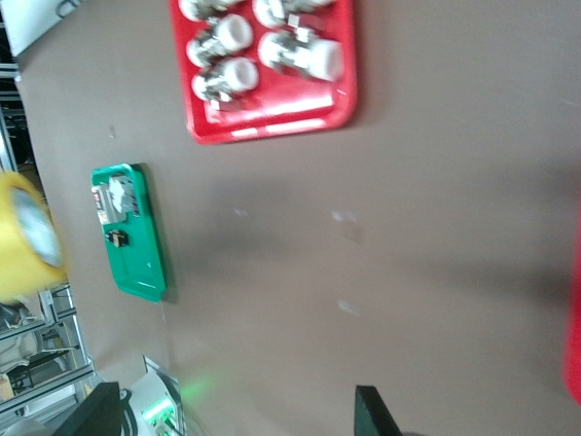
How far is the tape displaced sideways from the gripper fingers in m? No need to be exact. 0.21 m left, more or less.
In the wrist cam view, is the tape up or down from where the gripper points, and by how much in m? No need to be exact. Moving 0.05 m up aligns it.
